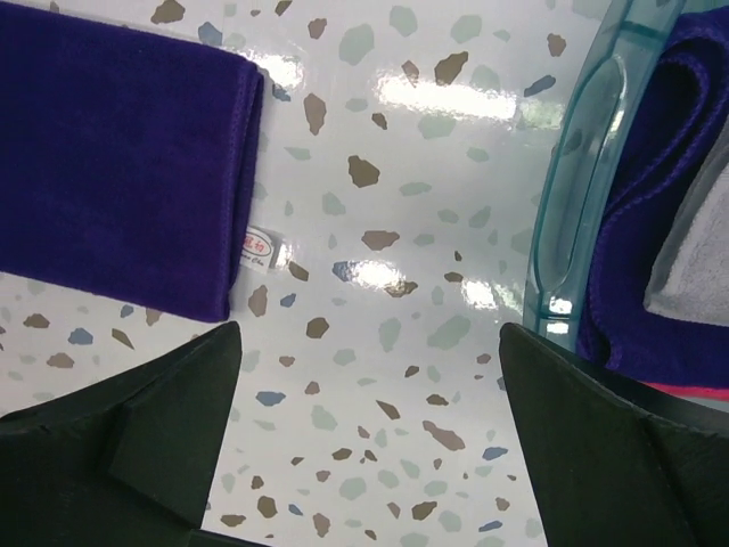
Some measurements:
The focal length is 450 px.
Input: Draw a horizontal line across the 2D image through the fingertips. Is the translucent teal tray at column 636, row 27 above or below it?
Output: Above.
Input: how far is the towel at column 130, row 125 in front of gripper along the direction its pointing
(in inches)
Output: 5.7 in.
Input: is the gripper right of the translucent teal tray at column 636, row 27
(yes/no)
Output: No.
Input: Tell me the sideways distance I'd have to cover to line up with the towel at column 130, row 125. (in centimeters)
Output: Left 13.5 cm.
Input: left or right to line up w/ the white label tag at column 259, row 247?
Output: Left.
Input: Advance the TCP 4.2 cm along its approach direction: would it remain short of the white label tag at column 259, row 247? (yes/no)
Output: Yes.
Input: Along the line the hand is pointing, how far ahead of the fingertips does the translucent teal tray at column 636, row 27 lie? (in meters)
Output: 0.072 m.
